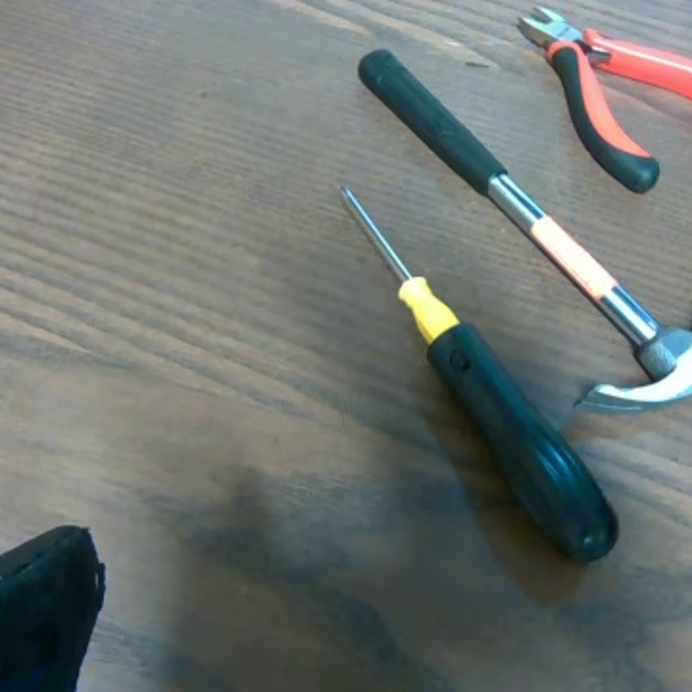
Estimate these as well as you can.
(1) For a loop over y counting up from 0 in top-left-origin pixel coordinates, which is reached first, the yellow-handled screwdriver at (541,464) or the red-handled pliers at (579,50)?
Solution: the red-handled pliers
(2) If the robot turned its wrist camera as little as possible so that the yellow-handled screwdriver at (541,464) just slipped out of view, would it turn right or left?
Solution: left
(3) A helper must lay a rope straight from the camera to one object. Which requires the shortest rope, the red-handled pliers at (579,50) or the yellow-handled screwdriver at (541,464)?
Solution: the yellow-handled screwdriver
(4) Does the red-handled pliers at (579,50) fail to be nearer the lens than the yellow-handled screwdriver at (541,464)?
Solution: yes
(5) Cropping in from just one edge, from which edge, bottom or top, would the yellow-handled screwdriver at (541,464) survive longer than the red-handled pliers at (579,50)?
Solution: top
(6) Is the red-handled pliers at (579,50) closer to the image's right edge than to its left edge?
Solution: yes
